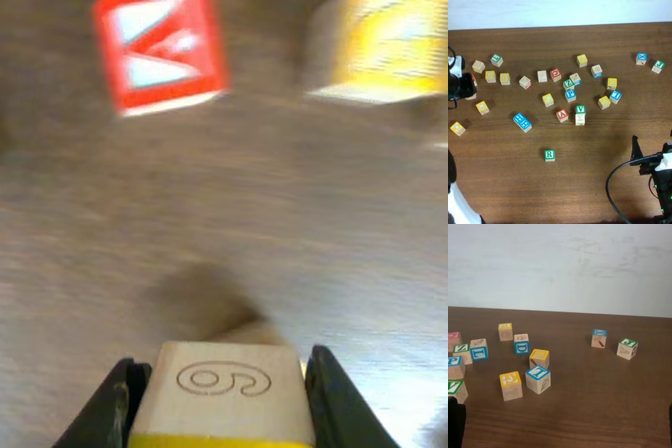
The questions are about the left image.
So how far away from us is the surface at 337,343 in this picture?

~0.192 m

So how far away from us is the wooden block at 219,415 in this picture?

~0.071 m

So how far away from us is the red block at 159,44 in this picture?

~0.130 m

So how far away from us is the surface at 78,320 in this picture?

~0.171 m

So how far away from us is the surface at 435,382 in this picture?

~0.203 m

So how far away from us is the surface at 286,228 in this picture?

~0.180 m

